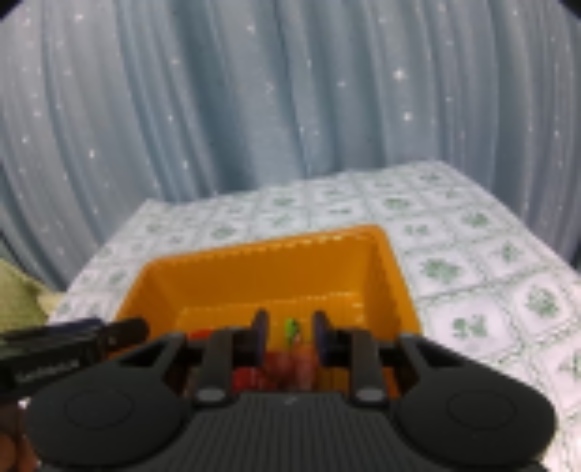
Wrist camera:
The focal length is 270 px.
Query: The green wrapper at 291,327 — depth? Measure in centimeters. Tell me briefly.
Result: 24.0cm, roughly.
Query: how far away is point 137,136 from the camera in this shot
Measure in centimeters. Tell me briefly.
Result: I'd estimate 57.0cm.
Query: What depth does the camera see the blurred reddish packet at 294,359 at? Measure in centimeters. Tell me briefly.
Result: The blurred reddish packet at 294,359 sits about 20.7cm away.
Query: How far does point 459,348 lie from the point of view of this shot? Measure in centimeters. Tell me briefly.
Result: It's 20.1cm away.
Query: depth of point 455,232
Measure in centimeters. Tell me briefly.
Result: Depth: 32.8cm.
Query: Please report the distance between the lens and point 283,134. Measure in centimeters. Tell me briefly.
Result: Depth: 56.2cm.
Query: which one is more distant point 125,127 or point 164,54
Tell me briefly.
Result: Point 125,127 lies farther out.
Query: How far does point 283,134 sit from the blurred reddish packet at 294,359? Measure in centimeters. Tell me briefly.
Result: Straight line: 49.6cm.
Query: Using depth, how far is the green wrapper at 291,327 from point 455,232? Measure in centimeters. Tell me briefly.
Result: My estimate is 26.3cm.
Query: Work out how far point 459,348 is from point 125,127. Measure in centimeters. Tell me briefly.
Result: I'd say 79.2cm.
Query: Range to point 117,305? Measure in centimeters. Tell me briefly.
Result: The depth is 34.4cm.
